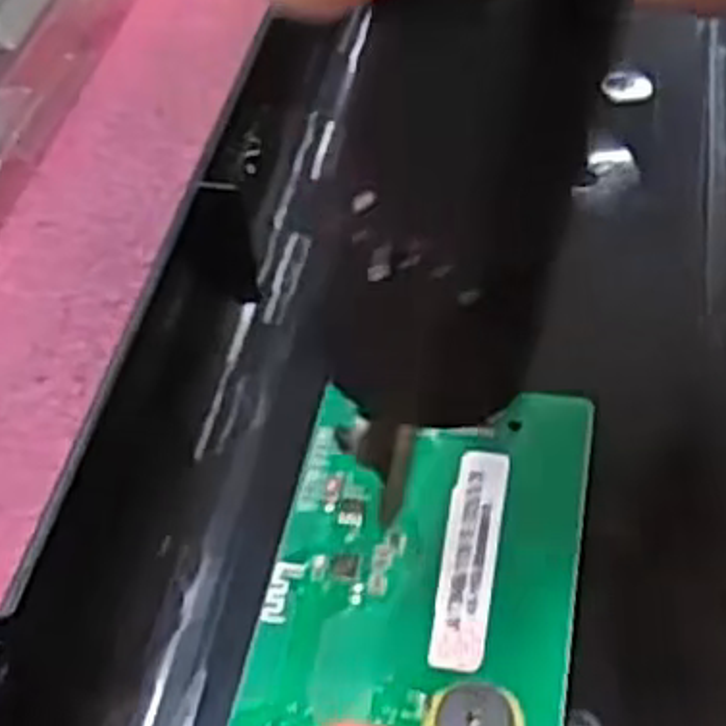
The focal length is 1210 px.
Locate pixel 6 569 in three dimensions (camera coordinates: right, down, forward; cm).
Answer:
(-7.5, 4.3, 26.2)

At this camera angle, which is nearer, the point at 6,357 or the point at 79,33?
the point at 6,357

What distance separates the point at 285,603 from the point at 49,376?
0.093 metres

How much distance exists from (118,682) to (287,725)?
37 millimetres

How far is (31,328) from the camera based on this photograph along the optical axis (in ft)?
1.012

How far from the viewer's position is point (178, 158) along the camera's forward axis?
34.7 cm

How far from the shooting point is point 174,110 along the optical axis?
364mm

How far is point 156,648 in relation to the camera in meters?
0.247

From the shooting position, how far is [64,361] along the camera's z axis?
0.988 feet

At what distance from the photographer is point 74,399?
294mm

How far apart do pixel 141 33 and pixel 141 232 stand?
0.095m

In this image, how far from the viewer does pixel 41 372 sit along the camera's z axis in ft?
0.984

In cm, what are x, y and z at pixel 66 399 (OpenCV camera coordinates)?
(-7.1, 0.8, 29.4)

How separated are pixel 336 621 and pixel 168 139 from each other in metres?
0.168

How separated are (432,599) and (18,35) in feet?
0.655

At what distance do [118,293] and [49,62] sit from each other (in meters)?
0.090

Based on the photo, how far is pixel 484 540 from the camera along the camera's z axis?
0.247 meters

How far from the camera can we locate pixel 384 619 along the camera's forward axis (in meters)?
0.242

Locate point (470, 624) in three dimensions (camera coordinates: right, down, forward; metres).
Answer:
(0.021, 0.050, 0.238)
